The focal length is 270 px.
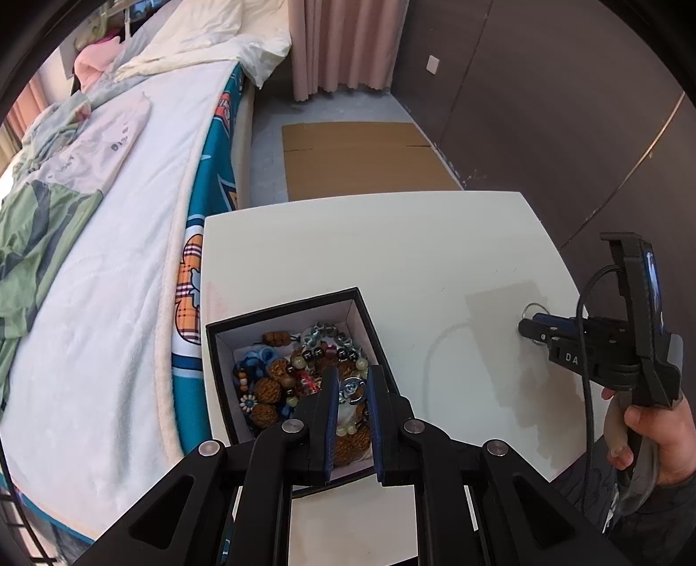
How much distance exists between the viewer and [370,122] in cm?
121.5

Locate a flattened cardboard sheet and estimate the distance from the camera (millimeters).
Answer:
(362, 158), 1047 millimeters

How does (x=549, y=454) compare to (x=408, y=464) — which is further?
(x=549, y=454)

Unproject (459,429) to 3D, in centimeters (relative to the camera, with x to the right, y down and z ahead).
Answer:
(9.5, 12.2, 19.1)

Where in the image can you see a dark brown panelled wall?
(547, 106)

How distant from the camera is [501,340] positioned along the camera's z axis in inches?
9.25

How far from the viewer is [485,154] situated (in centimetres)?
84.1

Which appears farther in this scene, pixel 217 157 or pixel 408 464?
pixel 217 157

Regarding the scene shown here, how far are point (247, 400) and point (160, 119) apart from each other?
58.5cm

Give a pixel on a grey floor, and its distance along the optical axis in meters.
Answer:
(349, 110), 1.264 meters

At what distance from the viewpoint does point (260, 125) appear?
1.14 metres

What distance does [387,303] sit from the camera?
0.797 feet

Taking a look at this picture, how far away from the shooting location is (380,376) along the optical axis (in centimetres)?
10.8

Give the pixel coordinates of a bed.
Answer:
(105,270)

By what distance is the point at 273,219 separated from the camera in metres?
0.28

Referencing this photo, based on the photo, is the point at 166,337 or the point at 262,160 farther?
the point at 262,160

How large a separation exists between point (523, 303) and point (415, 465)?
0.27 meters

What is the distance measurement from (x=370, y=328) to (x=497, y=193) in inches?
12.14

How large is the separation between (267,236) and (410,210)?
16.2cm

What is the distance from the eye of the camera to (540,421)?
19.4cm

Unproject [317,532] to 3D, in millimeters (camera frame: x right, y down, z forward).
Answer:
(-24, 187, 140)
